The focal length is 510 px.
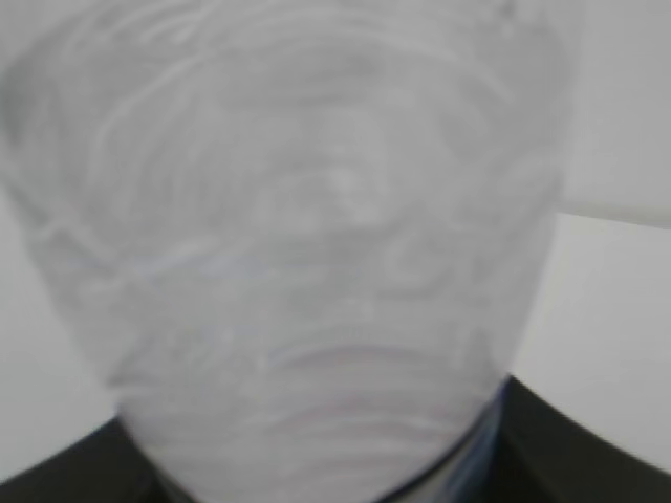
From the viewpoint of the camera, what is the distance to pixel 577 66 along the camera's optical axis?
320 mm

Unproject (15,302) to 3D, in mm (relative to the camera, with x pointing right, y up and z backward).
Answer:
(-194, -42, -311)

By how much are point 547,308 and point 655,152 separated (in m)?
0.135

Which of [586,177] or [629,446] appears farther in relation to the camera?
[586,177]

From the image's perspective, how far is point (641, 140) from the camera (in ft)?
1.110

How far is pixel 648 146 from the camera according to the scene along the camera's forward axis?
0.340 m

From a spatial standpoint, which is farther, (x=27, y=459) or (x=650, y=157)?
(x=650, y=157)

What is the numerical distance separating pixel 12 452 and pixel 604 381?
0.946 ft

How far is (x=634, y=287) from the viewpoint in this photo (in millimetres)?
315

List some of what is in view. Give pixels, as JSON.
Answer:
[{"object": "bottle", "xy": [314, 231]}]

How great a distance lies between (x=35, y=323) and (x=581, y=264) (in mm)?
332

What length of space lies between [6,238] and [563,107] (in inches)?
14.90

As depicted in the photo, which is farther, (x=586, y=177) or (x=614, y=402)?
(x=586, y=177)

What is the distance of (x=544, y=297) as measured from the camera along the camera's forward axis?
12.19 inches

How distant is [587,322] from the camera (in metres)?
0.295

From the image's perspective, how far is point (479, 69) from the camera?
33.7 centimetres

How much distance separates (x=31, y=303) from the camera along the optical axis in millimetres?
311

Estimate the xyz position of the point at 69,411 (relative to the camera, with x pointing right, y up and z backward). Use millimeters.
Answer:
(-132, -88, -255)
